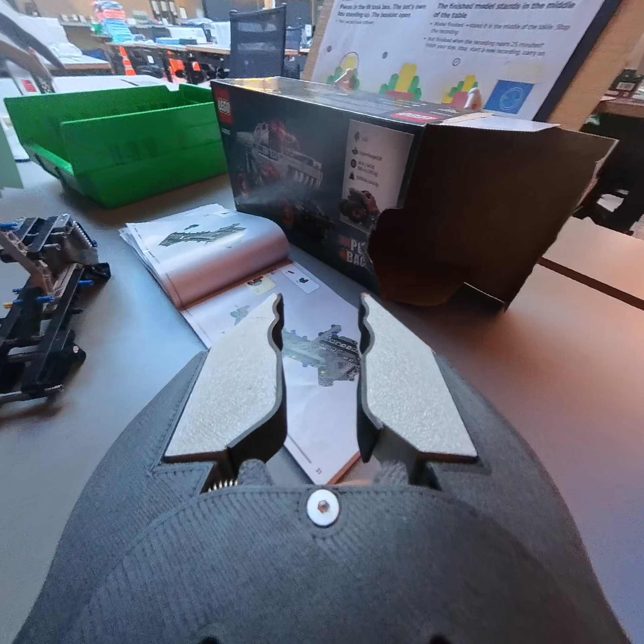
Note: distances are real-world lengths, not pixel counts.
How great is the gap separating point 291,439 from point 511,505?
13.5 cm

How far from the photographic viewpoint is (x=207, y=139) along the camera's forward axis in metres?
0.43

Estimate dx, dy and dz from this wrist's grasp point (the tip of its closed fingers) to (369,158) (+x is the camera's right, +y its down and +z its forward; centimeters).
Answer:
(3.6, -10.8, 4.9)

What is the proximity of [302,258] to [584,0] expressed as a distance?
1.007 feet

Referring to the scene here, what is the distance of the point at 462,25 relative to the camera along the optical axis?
26.1 cm

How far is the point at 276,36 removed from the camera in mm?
1245

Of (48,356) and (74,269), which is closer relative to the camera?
(48,356)

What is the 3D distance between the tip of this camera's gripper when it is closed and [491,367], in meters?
0.16

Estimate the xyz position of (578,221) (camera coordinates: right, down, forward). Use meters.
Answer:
(0.380, -0.148, 0.400)

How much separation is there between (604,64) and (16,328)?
49.4 cm

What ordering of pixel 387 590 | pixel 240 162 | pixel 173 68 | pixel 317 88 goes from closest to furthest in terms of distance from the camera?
pixel 387 590 < pixel 317 88 < pixel 240 162 < pixel 173 68

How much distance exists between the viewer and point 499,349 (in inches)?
8.99

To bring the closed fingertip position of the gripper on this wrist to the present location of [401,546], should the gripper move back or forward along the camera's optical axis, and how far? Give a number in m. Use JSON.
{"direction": "back", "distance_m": 0.108}

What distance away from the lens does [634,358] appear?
225 millimetres

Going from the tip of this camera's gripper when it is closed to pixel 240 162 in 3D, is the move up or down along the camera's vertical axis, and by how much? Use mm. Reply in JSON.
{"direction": "up", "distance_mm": 175}

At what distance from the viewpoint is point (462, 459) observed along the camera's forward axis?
62 millimetres

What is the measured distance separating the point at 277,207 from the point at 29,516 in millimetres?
309

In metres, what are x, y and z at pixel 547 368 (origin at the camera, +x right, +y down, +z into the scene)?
(0.180, 0.037, 0.216)

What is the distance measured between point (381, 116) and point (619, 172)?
199.2 cm

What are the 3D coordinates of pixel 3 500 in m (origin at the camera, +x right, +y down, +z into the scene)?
(-0.173, 0.097, 0.147)

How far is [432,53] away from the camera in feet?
0.91

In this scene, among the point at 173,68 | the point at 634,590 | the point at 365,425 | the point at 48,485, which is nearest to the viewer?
the point at 365,425

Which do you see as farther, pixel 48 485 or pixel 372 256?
pixel 372 256

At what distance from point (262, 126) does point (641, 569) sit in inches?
15.86

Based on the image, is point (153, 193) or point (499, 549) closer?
point (499, 549)

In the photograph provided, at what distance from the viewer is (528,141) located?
17.9cm

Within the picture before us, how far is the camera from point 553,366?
21.8 cm
